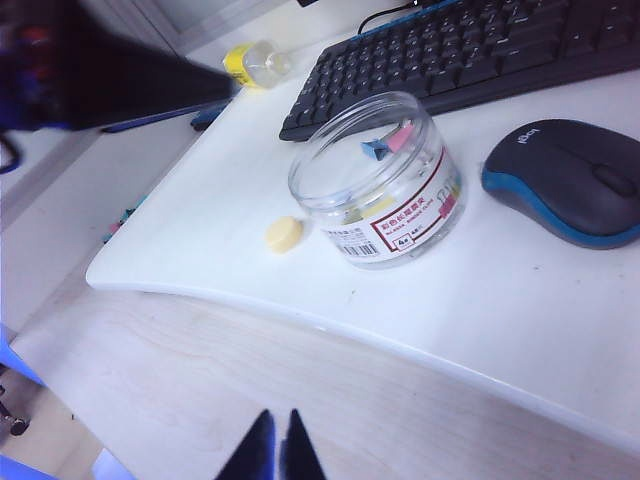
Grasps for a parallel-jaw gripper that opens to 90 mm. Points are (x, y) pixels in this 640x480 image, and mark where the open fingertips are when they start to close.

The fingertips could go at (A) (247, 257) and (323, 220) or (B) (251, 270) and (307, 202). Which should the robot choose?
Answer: B

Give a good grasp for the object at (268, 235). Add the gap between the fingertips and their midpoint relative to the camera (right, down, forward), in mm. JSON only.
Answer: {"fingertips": [[261, 258], [308, 214]], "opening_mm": 55, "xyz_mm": [-34, -2, 384]}

